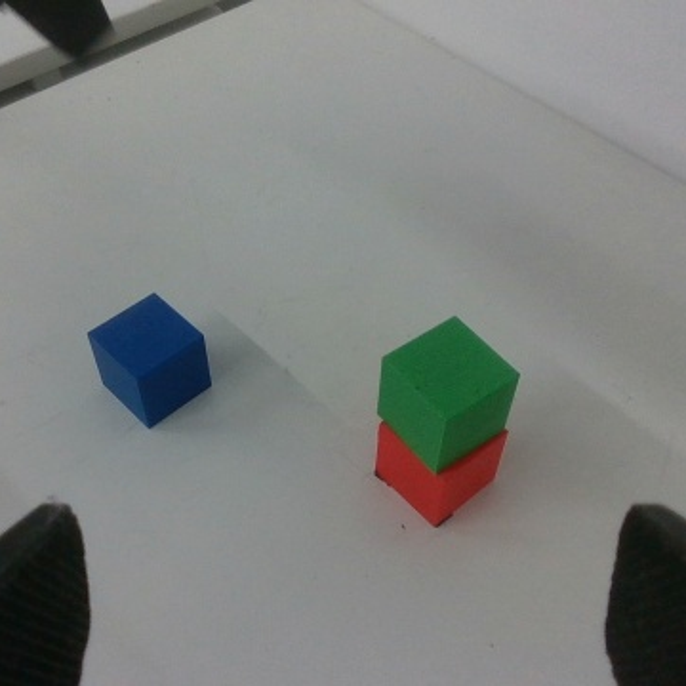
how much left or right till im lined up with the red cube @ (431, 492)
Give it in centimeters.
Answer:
Maybe 6.3 cm right.
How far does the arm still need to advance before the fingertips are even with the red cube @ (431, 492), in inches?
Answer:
Around 12.1 in to go.
